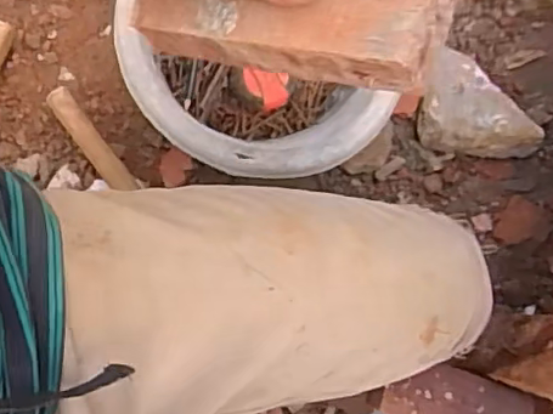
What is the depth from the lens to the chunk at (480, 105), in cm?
73.8
